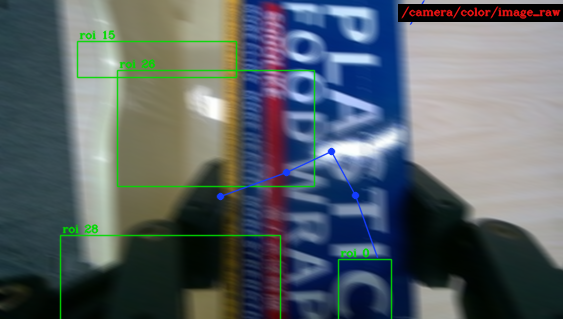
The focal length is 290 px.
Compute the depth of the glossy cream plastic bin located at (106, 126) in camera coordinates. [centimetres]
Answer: 15.6 centimeters
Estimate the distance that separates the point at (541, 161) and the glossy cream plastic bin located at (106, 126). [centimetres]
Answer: 46.8 centimeters
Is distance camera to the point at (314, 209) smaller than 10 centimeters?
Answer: yes
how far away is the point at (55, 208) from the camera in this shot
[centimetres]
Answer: 93.0 centimeters
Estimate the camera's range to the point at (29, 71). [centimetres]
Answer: 91.4 centimeters
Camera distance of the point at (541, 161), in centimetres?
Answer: 35.8 centimeters
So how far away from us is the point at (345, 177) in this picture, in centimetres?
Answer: 8.3 centimeters
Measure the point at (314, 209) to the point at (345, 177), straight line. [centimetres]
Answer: 1.3 centimeters
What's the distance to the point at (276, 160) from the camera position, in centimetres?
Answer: 8.4 centimeters
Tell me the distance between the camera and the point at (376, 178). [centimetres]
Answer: 8.3 centimeters
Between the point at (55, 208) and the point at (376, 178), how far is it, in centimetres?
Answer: 115.0 centimeters
